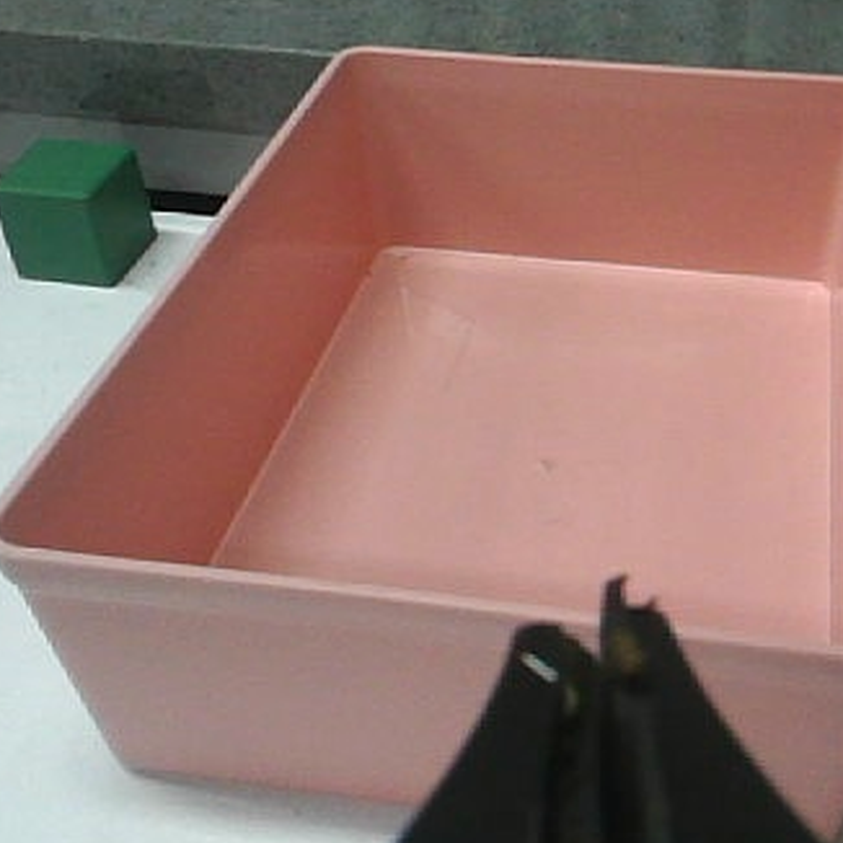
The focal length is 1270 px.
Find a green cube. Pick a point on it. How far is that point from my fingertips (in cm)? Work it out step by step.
Where the fingertips would meet: pixel (603, 717), depth ~ 11.7 cm
Green cube: pixel (71, 202), depth ~ 57.2 cm
Ahead = object depth - fingertip depth = 57.2 - 11.7 = 45.5 cm
Right of the fingertips ~ -22.6 cm
Down from the fingertips ~ -10.6 cm
Straight-line distance = sqrt(ahead**2 + right**2 + down**2) = sqrt(45.5**2 + (-22.6)**2 + (-10.6)**2) = 51.9 cm
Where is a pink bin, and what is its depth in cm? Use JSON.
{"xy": [523, 332], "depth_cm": 56.5}
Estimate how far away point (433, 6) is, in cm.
62.6
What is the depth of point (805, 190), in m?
0.568
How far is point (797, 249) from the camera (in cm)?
58.6
